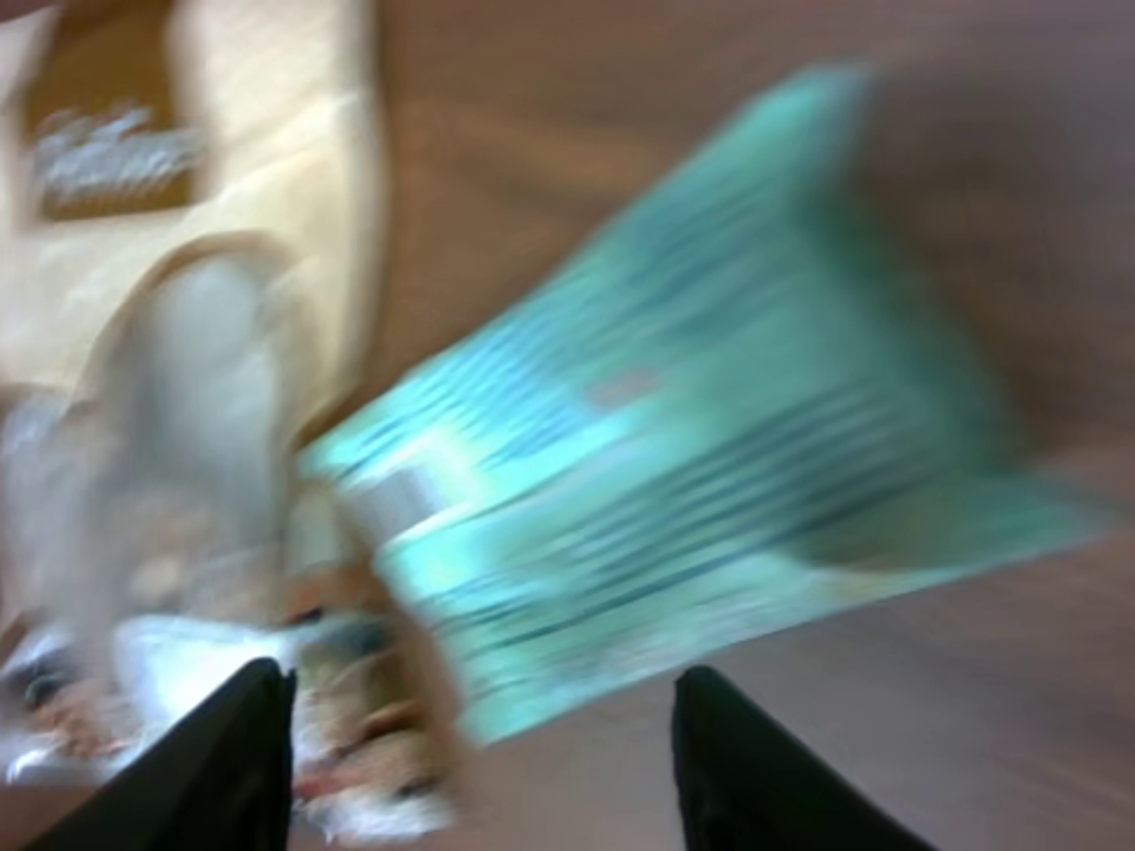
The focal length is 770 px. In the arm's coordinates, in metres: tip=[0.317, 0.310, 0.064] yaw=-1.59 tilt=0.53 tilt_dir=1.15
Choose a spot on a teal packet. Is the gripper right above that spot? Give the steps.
Teal packet: pixel (694, 459)
Spot straight below the gripper: (666, 527)
Error right in the image ≈ 0.005 m
Error up in the image ≈ 0.015 m
Image right, in the arm's axes = (cos(yaw), sin(yaw)) = (cos(-1.59), sin(-1.59)) = (-0.019, -1.000)
Image up, in the arm's axes = (-sin(yaw), cos(yaw)) = (1.000, -0.019)
Move = error right × image right + error up × image up = 0.005 × (-0.019, -1.000) + 0.015 × (1.000, -0.019) = (0.015, -0.005) m
Target = tip + move = (0.317, 0.310) + (0.015, -0.005) = (0.332, 0.305) m
Length of the move = √(0.015² + (-0.005)²) = 0.016 m
Lined up (within 0.02 m)? 0.016 < 0.02, so yes
